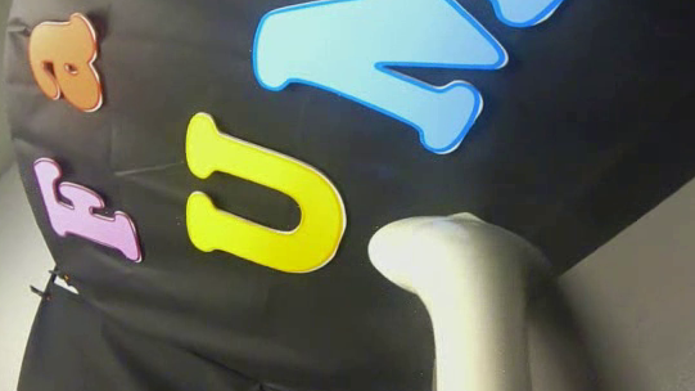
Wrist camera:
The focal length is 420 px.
Which lies at a shorter distance from the camera: pixel x=446, y=3 or pixel x=662, y=371? Answer in a sentence.
Answer: Pixel x=662, y=371 is nearer the lens.
Work out how far pixel x=212, y=178 is from the camera's viewpoint. Answer in a sentence.
Answer: The depth is 68.5 cm.
How far is pixel x=262, y=117 from me, looking through this camera? Answer in a sentence.
Answer: It's 57.6 cm away.
am i right that pixel x=307, y=263 is further from camera than pixel x=217, y=138
(Y/N)
Answer: Y.
